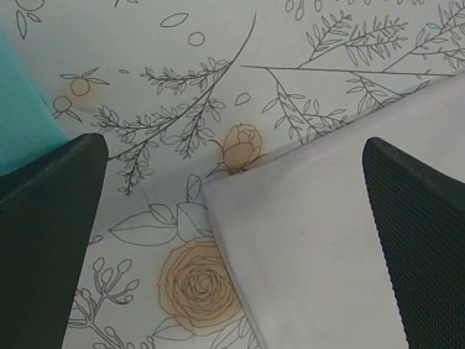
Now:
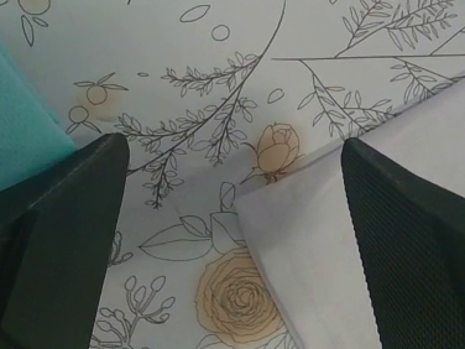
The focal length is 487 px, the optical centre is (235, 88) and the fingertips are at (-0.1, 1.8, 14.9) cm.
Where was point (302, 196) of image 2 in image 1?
[265, 190]
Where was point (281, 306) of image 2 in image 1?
[241, 293]
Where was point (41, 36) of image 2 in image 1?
[33, 30]
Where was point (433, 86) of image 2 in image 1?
[384, 99]
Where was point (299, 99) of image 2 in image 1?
[264, 103]
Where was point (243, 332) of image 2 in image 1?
[200, 317]
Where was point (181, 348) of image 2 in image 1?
[141, 329]
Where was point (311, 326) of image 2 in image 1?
[267, 313]
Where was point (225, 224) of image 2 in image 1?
[190, 214]
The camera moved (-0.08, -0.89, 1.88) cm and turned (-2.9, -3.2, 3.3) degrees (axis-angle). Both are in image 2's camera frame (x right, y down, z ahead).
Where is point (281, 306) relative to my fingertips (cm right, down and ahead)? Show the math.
In image 1: (241, 293)
Lens distortion: small
Corrected for the turn = (241, 293) rotated by (2.9, 3.2, -3.3) degrees = (279, 264)
Disparity in y = 264 - 306 = -42 px
Pixels from centre = 264 - 88 = 176 px
Depth = (focal length * move down - pixels from centre * move ahead) / disparity = (487 * (-0.89) - 176 * 1.88) / (-42) = (-433.43 - 330.88) / (-42) = -764.31 / (-42) = 18.2 cm
Right of the camera = (x - centre x) * depth / focal length = (281 - 235) * 18.2 / 487 = 1.7 cm
Down from the camera = (y - centre y) * depth / focal length = (306 - 88) * 18.2 / 487 = 8.1 cm
From the fingertips = (right, down, depth) - fingertips = (1.7, 8.1, 18.2) - (-0.1, 1.8, 14.9) = (1.8, 6.3, 3.3) cm
Between the fingers? no
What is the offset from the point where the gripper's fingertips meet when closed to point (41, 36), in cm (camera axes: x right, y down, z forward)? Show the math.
In image 1: (33, 30)
Lens distortion: small
Corrected for the turn = (33, 30) rotated by (2.9, 3.2, -3.3) degrees = (59, 17)
Disparity in y = 17 - 36 = -19 px
Pixels from centre = 17 - 88 = -71 px
Depth = (focal length * move down - pixels from centre * move ahead) / disparity = (487 * (-0.89) - (-71) * 1.88) / (-19) = (-433.43 - (-133.48)) / (-19) = -299.95 / (-19) = 15.8 cm
Right of the camera = (x - centre x) * depth / focal length = (41 - 235) * 15.8 / 487 = -6.3 cm
Down from the camera = (y - centre y) * depth / focal length = (36 - 88) * 15.8 / 487 = -1.7 cm
From the fingertips = (right, down, depth) - fingertips = (-6.3, -1.7, 15.8) - (-0.1, 1.8, 14.9) = (-6.2, -3.5, 0.9) cm
Between the fingers? no
